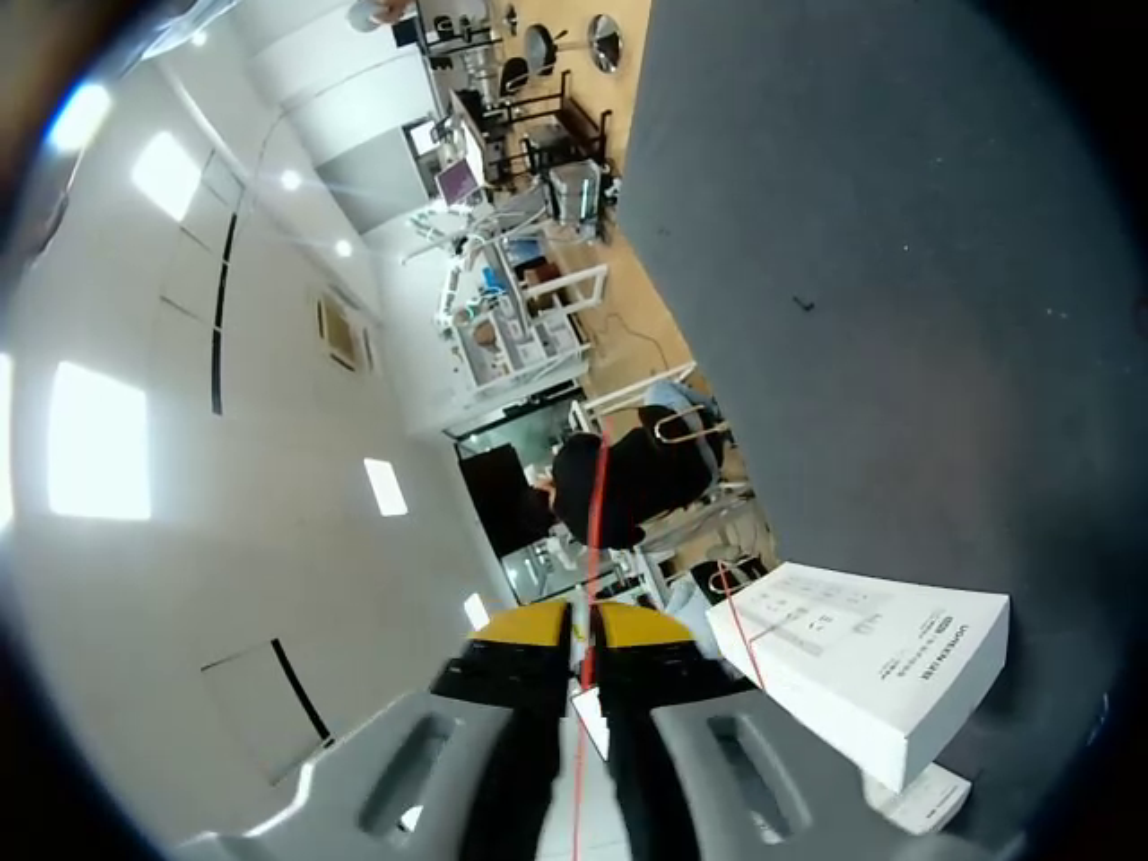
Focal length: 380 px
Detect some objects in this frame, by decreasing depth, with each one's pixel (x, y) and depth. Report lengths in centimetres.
1. ceiling light panel: [474, 607]; 443.7 cm
2. ceiling light panel: [382, 479]; 340.6 cm
3. black monitor: [495, 481]; 212.1 cm
4. laptop: [456, 182]; 170.2 cm

